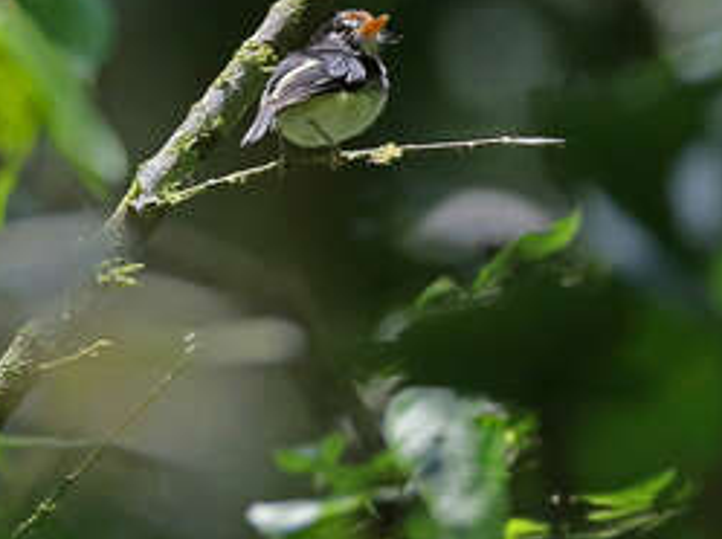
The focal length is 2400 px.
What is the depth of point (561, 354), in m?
0.57
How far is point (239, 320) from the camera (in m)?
0.82
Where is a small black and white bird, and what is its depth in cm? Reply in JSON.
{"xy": [329, 85], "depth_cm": 110.2}
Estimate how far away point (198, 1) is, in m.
0.98
